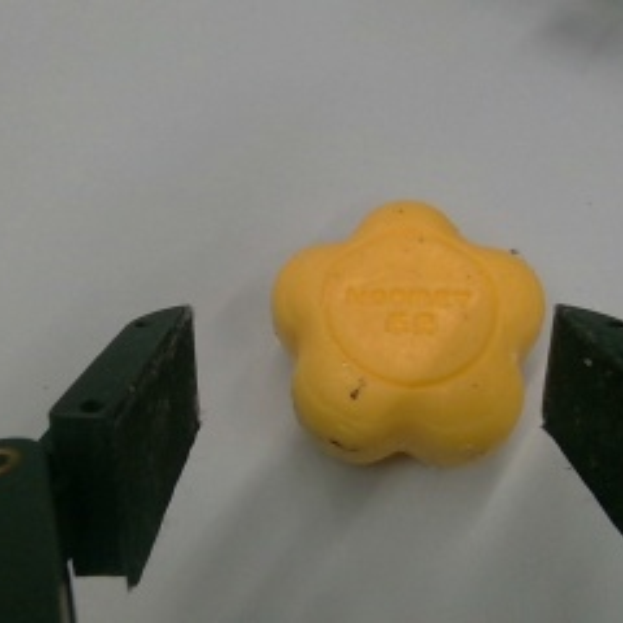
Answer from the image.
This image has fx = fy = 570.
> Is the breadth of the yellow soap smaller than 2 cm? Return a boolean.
false
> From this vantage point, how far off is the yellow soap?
I'd say 13 cm.
